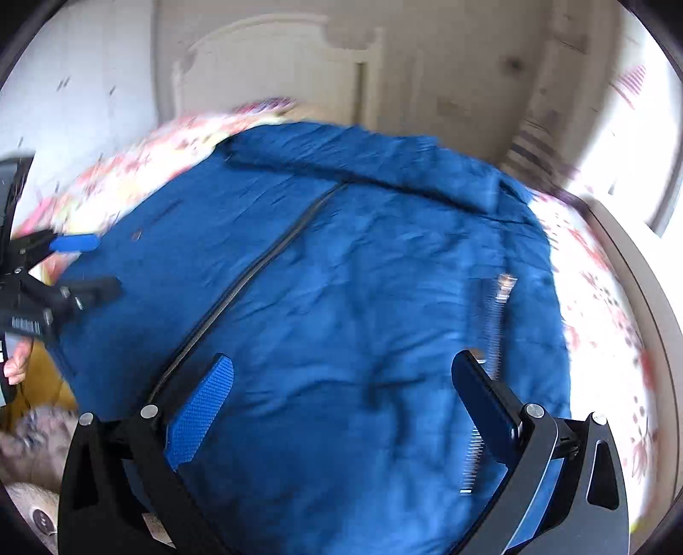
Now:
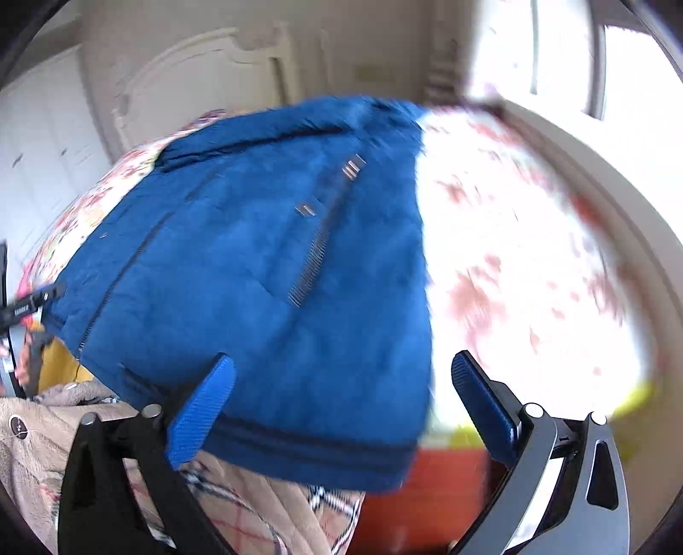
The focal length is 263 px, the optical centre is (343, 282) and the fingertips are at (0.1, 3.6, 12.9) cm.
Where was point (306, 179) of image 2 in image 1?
[459, 291]
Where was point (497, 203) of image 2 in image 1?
[599, 355]
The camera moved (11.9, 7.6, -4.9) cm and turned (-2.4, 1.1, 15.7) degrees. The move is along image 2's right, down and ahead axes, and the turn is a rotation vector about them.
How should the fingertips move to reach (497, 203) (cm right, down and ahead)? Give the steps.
Match in image 1: (599, 355)
Lens distortion: too large to triangulate
Depth ≈ 22.0 cm
Right of the camera ≈ 15.3 cm
Down from the camera ≈ -7.8 cm
Offset = (right, down, depth) - fingertips = (15.3, -7.8, 22.0) - (0.1, 3.6, 12.9) = (15.2, -11.4, 9.1) cm
Between the fingers? no
